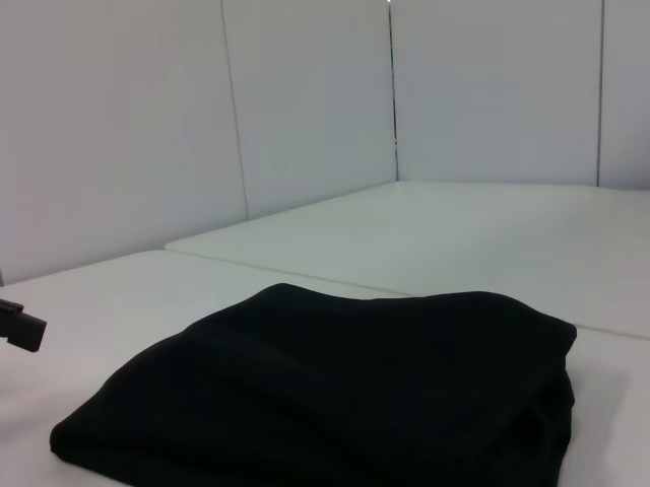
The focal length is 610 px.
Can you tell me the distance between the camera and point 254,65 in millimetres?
999

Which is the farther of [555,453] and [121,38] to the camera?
[121,38]

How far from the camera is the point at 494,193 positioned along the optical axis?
107.6 centimetres

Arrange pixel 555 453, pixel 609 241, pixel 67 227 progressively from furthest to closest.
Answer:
pixel 67 227 → pixel 609 241 → pixel 555 453

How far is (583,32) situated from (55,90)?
2.557ft

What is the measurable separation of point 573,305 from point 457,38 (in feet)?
2.430

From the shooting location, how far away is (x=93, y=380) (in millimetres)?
457

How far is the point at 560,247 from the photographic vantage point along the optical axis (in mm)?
704

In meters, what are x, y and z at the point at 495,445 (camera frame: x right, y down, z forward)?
(0.085, 0.104, 0.320)

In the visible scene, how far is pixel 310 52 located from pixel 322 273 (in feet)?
1.787

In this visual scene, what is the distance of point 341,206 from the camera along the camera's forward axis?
3.573 feet

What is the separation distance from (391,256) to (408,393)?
1.199ft

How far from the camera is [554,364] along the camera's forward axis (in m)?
0.394

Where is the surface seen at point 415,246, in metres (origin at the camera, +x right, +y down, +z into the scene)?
(0.106, 0.001, 0.766)

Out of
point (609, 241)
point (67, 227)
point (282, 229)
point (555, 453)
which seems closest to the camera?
point (555, 453)

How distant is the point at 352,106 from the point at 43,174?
0.590 meters

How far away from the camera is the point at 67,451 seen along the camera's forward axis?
0.344 metres

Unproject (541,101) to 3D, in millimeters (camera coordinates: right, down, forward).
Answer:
(357, -243, 1050)

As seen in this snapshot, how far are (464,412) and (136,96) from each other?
68.6 cm

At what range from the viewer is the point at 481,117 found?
1131mm

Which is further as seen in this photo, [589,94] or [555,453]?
[589,94]

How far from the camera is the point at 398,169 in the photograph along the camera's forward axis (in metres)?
1.289

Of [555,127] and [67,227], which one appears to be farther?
[555,127]
